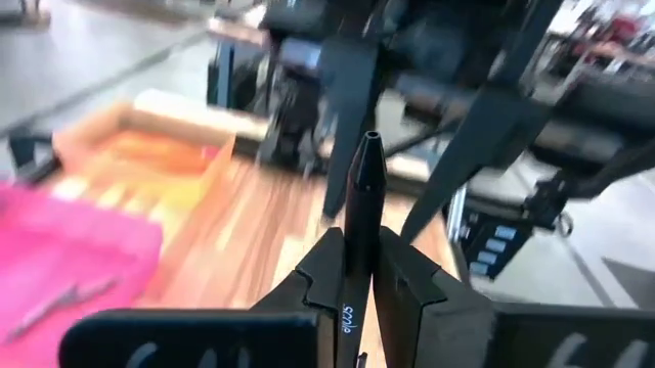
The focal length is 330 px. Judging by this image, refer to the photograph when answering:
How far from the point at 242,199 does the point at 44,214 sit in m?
0.29

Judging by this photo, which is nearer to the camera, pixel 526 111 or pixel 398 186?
pixel 526 111

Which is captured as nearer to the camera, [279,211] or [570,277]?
[279,211]

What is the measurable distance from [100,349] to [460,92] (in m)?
0.16

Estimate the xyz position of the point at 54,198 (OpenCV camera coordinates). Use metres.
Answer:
(-0.375, 0.016, 0.447)

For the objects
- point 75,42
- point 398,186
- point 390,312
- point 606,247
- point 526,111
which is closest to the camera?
point 390,312

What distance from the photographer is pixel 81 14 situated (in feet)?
13.26

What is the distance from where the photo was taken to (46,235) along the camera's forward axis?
46.4 centimetres

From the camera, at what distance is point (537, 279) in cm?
193.8

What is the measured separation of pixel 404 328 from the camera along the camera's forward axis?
0.07 metres

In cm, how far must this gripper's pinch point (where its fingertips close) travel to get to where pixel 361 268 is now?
1.3

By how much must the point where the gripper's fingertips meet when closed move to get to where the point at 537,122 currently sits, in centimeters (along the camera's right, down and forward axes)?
(8.7, -4.9, 4.4)

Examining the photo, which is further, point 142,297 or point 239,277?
point 239,277

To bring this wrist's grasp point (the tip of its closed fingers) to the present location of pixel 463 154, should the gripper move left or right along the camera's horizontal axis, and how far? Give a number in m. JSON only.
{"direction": "right", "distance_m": 0.051}

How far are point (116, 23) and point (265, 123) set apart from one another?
14.709 ft

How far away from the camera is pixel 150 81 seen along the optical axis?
3038mm

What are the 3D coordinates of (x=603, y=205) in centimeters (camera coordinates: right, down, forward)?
(243.6, 16.9, 291.8)

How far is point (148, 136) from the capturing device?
28.05 inches

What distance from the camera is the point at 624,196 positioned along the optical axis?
318.4cm

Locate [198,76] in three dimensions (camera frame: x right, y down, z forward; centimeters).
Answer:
(-133.4, -112.6, 334.5)

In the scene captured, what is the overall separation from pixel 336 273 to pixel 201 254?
18.93 inches

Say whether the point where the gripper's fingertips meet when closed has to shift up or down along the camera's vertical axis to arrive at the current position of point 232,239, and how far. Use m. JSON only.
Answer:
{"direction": "down", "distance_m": 0.067}

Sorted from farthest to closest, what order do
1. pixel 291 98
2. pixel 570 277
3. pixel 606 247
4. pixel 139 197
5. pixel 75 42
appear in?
1. pixel 75 42
2. pixel 606 247
3. pixel 570 277
4. pixel 291 98
5. pixel 139 197

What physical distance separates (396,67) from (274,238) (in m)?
0.44

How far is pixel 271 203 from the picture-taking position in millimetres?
634

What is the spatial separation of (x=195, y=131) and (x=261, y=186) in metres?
0.20

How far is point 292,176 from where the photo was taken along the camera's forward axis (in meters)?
0.72
